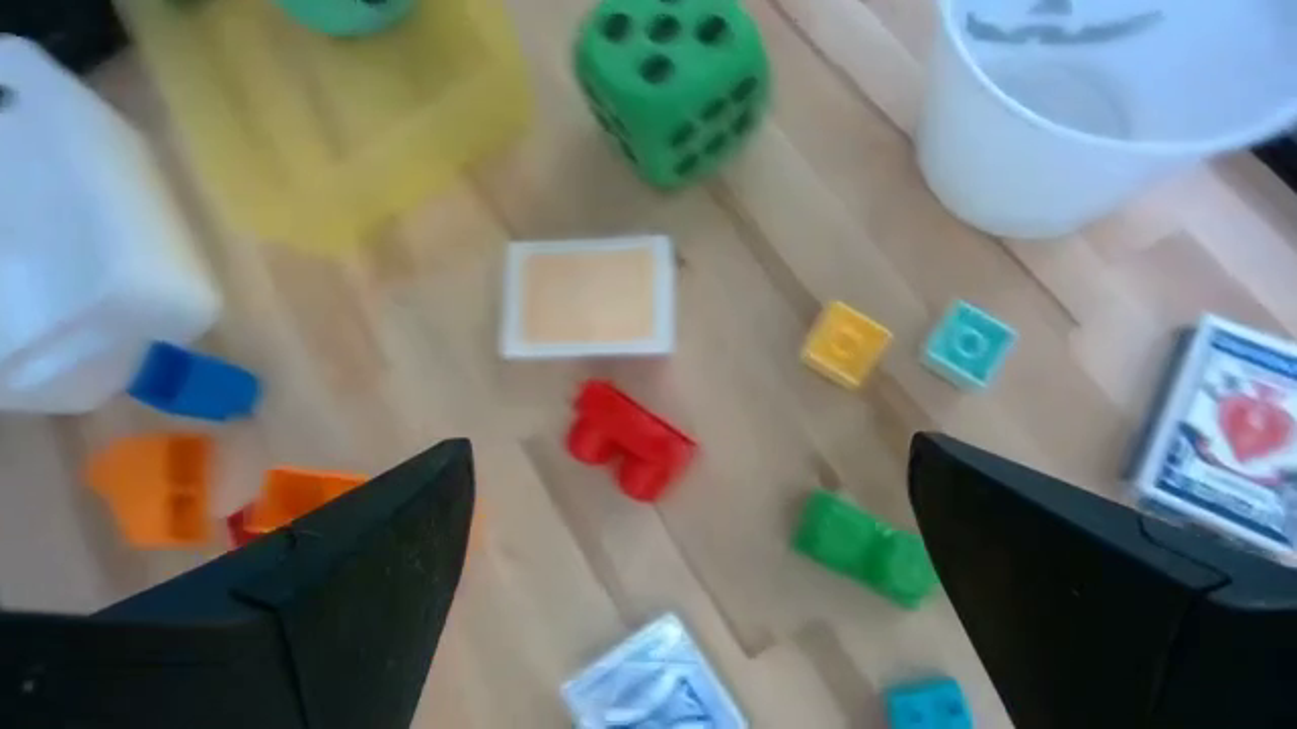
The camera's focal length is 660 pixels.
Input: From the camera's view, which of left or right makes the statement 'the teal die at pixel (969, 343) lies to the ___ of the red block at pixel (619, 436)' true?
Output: right
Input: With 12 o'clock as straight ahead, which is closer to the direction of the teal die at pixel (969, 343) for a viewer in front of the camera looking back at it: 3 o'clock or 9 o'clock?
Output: 9 o'clock
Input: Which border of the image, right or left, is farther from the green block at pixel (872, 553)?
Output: left
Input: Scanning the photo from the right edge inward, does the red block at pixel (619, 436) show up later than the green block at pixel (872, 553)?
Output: yes
